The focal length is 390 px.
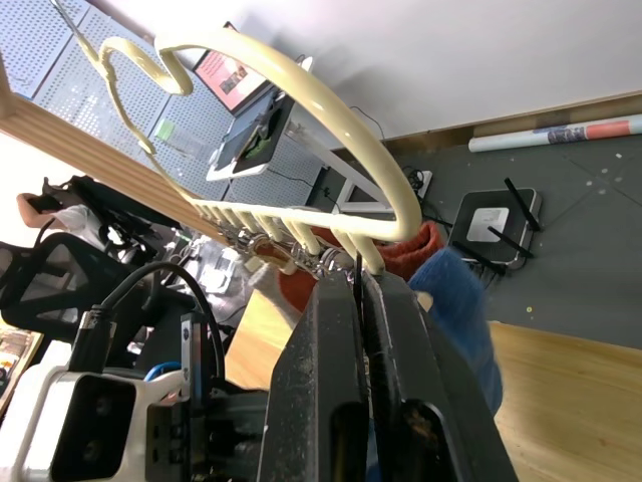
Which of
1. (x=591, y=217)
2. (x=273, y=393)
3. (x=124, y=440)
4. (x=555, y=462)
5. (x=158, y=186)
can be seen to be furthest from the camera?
(x=591, y=217)

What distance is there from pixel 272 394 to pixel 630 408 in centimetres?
30.5

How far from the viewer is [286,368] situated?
0.218 feet

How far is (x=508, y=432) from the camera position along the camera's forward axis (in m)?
0.31

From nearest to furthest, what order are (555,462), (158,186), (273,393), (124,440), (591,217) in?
(273,393) < (124,440) < (555,462) < (158,186) < (591,217)

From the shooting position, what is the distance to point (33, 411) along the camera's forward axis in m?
0.14

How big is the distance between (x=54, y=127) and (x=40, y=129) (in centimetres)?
1.5

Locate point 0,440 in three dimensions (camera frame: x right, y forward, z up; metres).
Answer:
(-0.116, 0.140, -0.072)

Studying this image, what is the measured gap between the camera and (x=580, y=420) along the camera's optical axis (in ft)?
0.91

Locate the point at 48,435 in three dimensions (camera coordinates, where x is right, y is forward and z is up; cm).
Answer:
(-9.7, 13.8, -7.0)

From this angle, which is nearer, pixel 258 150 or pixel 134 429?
pixel 134 429

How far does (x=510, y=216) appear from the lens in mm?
1070

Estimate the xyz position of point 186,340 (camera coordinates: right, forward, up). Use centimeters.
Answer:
(-6.7, 19.2, -5.0)

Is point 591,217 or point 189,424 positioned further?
point 591,217

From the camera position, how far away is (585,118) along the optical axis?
3.500 feet

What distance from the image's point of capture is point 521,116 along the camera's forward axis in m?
1.19

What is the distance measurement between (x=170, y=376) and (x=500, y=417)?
26.4 cm

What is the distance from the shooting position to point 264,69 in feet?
0.23

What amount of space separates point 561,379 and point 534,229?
845 mm

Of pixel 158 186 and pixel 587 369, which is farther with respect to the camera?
pixel 158 186

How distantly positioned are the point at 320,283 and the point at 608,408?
29.1 centimetres

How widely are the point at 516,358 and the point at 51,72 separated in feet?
5.76

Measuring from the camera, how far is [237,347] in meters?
0.69
